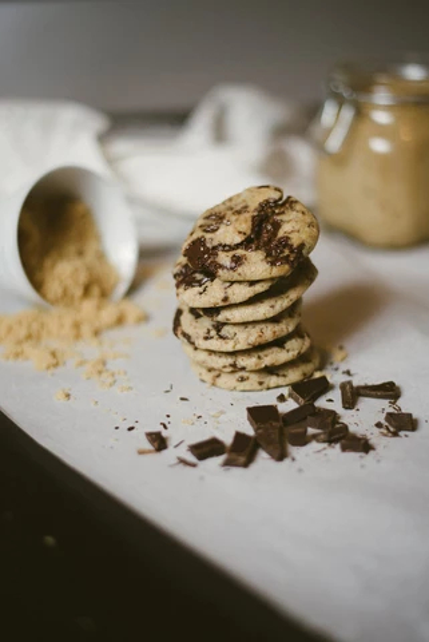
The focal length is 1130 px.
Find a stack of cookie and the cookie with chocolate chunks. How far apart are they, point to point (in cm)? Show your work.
Stack of cookie: pixel (246, 290), depth ≈ 56.5 cm
Cookie with chocolate chunks: pixel (251, 236), depth ≈ 57.9 cm
Difference across the image ≈ 2.9 cm
Depth difference = 57.9 - 56.5 = 1.4 cm
Straight-line distance = √(difference across the image² + depth difference²) = √(2.9² + 1.4²) = 3.2 cm
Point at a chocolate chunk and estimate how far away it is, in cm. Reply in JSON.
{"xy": [267, 430], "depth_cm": 55.1}
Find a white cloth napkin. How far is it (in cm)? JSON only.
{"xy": [217, 153], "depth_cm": 83.4}
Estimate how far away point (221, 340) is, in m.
0.576
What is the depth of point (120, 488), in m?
0.521
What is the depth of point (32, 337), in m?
0.648
